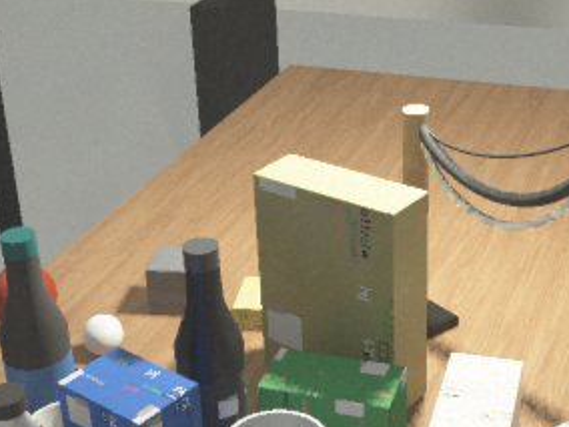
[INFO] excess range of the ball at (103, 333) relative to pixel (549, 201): 0.18 m
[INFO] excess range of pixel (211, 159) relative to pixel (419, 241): 0.64 m
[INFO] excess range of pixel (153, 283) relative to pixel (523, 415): 0.18 m
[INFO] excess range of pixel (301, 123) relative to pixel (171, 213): 0.27 m
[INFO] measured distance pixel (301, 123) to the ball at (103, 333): 0.69 m
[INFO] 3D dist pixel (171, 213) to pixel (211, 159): 0.18 m
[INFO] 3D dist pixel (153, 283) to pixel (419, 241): 0.35 m
